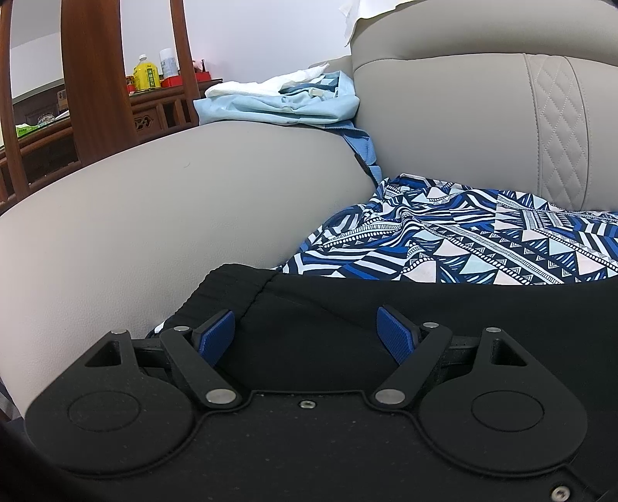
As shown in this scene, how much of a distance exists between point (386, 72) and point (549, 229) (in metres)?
0.392

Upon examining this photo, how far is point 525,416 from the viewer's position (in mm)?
43

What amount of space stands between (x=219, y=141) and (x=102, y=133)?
0.319 m

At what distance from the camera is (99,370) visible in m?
0.061

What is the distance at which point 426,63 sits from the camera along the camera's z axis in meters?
0.398

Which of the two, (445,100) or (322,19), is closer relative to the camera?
(445,100)

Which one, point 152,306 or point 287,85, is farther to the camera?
point 287,85

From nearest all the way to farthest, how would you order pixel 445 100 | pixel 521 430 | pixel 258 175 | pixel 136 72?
pixel 521 430 < pixel 258 175 < pixel 445 100 < pixel 136 72

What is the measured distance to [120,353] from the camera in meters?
0.073

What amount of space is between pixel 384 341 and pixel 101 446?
121 mm

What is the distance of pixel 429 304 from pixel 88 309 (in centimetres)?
24.4

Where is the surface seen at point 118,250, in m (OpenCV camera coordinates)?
(-0.164, 0.006, 0.213)

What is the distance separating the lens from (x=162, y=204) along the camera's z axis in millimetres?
258

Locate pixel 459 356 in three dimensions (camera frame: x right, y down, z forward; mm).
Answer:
(53, 39, 84)

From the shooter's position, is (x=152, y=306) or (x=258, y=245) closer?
(x=152, y=306)

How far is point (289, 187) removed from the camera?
34.9cm

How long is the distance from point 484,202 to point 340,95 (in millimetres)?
331

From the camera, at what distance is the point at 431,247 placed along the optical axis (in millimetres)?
238

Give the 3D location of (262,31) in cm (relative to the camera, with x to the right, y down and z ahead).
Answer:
(-16.6, -79.7, 86.4)

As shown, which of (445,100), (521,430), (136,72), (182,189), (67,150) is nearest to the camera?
(521,430)

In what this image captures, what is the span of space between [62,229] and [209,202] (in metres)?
0.158

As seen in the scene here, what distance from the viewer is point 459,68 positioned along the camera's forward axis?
0.359 m

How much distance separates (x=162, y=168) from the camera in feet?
0.948
